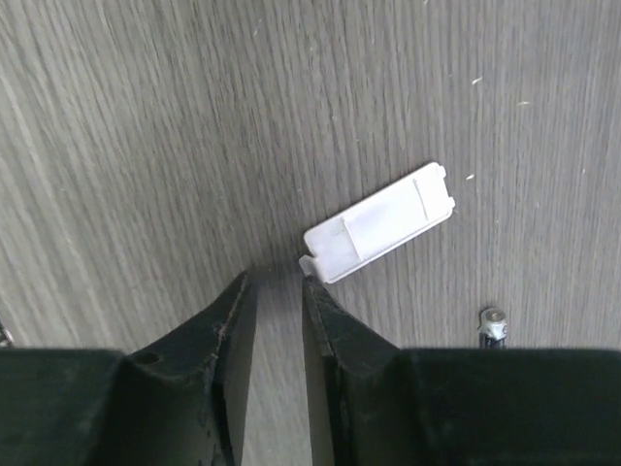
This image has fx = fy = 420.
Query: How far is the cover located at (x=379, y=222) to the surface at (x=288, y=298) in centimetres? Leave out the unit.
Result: 4.4
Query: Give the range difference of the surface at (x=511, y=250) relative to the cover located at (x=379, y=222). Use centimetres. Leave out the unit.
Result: 2.5
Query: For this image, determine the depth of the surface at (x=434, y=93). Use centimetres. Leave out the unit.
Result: 14.7
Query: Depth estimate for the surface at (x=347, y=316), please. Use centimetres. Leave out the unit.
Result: 10.2
